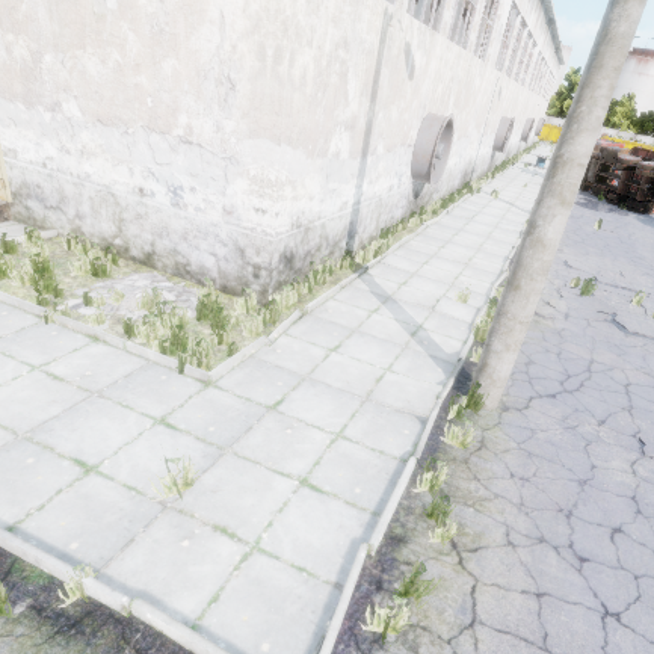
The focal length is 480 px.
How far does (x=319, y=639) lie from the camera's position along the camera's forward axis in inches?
152

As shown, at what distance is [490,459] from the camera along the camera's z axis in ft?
20.3

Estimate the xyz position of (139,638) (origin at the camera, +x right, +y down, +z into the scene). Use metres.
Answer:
(-1.47, 2.48, 3.75)

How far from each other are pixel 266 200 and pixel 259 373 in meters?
3.12

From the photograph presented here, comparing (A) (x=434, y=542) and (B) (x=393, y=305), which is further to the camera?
(B) (x=393, y=305)

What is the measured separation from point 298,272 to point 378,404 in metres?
4.08

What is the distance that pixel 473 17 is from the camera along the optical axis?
56.8 ft

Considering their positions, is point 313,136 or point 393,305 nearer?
point 313,136

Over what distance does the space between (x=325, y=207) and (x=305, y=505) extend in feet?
22.6

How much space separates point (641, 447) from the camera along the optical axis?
22.5ft

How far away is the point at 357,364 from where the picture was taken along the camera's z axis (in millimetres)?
7973

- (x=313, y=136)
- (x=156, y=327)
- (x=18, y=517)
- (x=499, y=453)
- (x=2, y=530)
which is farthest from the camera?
(x=313, y=136)

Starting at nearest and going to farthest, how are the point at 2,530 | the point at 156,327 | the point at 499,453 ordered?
1. the point at 2,530
2. the point at 499,453
3. the point at 156,327

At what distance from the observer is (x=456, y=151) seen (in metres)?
21.0

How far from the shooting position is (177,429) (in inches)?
237

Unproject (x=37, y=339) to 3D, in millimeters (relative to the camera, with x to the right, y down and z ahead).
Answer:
(-4188, 224, 7429)

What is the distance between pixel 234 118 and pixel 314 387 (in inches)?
181

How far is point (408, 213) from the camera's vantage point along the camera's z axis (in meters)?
16.8

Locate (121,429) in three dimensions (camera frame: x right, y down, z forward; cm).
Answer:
(-242, 126, 590)

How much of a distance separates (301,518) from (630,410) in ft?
20.4

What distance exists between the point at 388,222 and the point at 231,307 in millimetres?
7404

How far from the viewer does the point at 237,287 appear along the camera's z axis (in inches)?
376

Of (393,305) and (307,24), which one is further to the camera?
(393,305)
